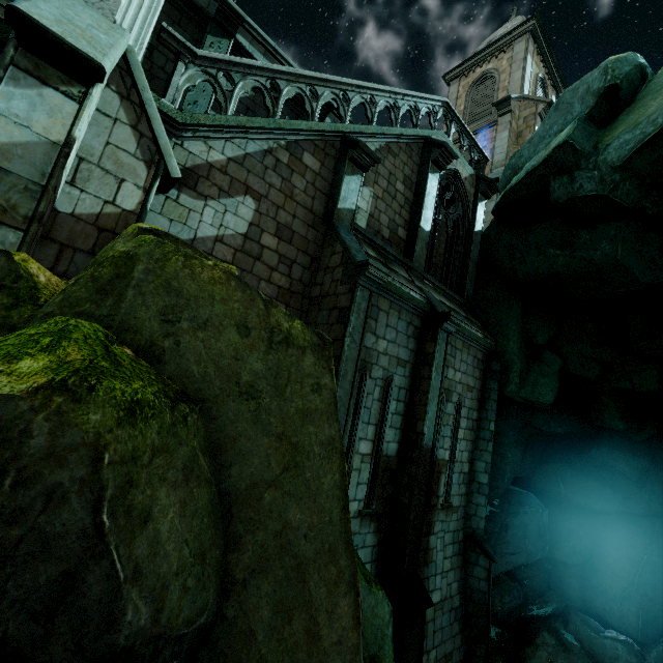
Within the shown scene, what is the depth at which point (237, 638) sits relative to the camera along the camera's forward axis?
164 centimetres

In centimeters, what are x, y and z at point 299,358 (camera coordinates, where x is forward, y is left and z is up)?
(265, 25, -22)

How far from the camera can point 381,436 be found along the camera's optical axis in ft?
25.9

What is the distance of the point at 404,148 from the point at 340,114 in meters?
2.76

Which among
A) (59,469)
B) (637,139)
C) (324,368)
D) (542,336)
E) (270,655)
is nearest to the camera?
(59,469)

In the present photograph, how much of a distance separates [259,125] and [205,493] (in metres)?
7.15

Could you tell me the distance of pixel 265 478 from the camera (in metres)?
2.04

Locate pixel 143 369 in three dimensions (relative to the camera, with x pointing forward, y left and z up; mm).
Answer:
(1780, 1010, -203)

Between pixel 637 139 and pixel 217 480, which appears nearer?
pixel 217 480

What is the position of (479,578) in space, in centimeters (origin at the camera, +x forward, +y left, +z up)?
(995, -443, -741)

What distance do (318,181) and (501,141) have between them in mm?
14384

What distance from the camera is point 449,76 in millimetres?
22406

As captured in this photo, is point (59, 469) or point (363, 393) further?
point (363, 393)

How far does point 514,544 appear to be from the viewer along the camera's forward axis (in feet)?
45.6

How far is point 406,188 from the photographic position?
1027 cm

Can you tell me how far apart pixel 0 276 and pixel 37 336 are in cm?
126

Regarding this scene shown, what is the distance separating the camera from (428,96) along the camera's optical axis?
10.7 m

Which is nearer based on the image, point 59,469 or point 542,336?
point 59,469

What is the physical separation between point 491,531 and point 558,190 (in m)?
12.6

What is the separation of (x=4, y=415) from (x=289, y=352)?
1690 millimetres

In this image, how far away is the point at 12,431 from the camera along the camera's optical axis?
1.12 metres

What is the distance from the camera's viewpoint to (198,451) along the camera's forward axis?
5.68ft

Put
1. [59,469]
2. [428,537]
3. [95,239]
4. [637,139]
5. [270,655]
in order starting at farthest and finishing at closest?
1. [428,537]
2. [637,139]
3. [95,239]
4. [270,655]
5. [59,469]
